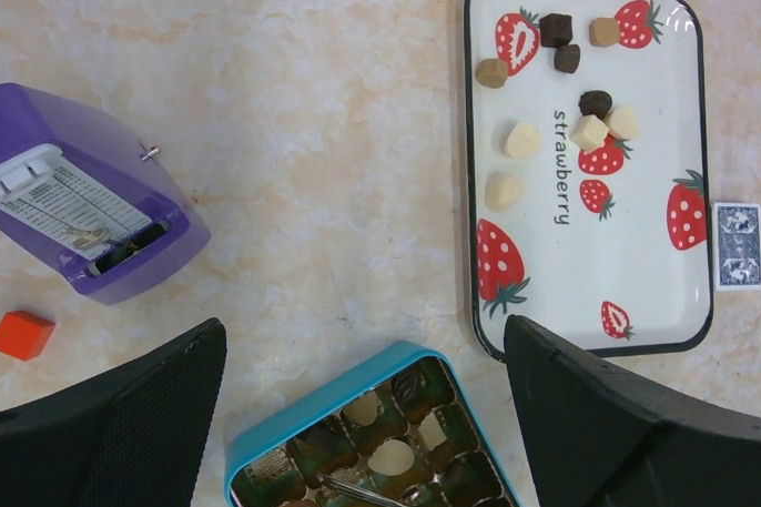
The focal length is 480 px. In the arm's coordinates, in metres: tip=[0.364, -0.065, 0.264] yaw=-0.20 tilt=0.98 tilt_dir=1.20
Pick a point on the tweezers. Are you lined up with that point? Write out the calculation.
Tweezers: pixel (358, 494)
Where the gripper would land if lowered vertically: (287, 317)
Offset right in the image ≈ 0.056 m
Offset up in the image ≈ -0.137 m
Image right, in the arm's axes = (cos(yaw), sin(yaw)) = (cos(-0.20), sin(-0.20)) = (0.980, -0.199)
Image up, in the arm's axes = (-sin(yaw), cos(yaw)) = (0.199, 0.980)
Move = offset right × image right + offset up × image up = 0.056 × (0.980, -0.199) + (-0.137) × (0.199, 0.980) = (0.028, -0.145) m
Target = tip + move = (0.364, -0.065) + (0.028, -0.145) = (0.392, -0.210) m
Length of the move = √(0.028² + (-0.145)²) = 0.148 m
Lined up (within 0.02 m)? 0.148 ≥ 0.02, so no
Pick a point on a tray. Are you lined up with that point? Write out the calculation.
Tray: pixel (594, 272)
Where the gripper would land if lowered vertically: (287, 317)
Offset right in the image ≈ 0.289 m
Offset up in the image ≈ 0.043 m
Image right, in the arm's axes = (cos(yaw), sin(yaw)) = (cos(-0.20), sin(-0.20)) = (0.980, -0.199)
Image up, in the arm's axes = (-sin(yaw), cos(yaw)) = (0.199, 0.980)
Move = offset right × image right + offset up × image up = 0.289 × (0.980, -0.199) + 0.043 × (0.199, 0.980) = (0.292, -0.015) m
Target = tip + move = (0.364, -0.065) + (0.292, -0.015) = (0.656, -0.080) m
Length of the move = √(0.292² + (-0.015)²) = 0.292 m
Lined up (within 0.02 m)? 0.292 ≥ 0.02, so no
